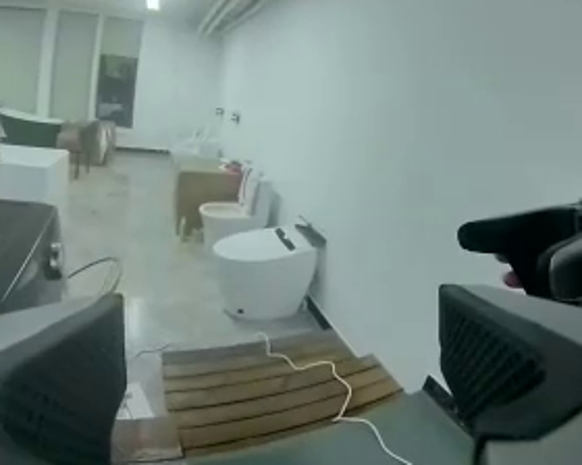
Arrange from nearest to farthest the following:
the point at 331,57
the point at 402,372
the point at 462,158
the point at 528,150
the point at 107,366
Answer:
the point at 107,366 → the point at 528,150 → the point at 462,158 → the point at 402,372 → the point at 331,57

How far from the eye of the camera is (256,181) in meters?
2.545

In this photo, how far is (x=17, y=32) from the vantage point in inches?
123.68

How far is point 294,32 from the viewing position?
224.3cm

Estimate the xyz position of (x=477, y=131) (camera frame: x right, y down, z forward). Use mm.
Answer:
(684, -334, 1005)

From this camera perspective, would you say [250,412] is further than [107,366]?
Yes

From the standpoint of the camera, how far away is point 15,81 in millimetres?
3435

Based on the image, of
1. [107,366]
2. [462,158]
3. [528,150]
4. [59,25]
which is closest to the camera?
[107,366]

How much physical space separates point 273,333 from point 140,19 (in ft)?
15.749

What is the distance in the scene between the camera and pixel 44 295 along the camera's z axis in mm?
410

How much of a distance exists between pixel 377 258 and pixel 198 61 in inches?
174.92

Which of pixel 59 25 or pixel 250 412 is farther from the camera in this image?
pixel 59 25

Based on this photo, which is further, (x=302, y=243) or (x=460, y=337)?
(x=302, y=243)

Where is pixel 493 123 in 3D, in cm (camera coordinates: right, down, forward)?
(71.5, -34.4, 93.9)

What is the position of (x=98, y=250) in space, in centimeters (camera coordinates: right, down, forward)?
(-156.4, 20.9, 239.3)

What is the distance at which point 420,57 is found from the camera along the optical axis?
1.174m

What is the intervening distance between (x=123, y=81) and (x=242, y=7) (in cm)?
226.5

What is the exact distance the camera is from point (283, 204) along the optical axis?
2553 millimetres

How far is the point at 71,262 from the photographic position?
2163 millimetres

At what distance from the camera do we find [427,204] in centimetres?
126.3

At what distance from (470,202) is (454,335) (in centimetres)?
117.0

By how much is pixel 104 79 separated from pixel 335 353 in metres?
4.791

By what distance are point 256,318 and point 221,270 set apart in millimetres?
378
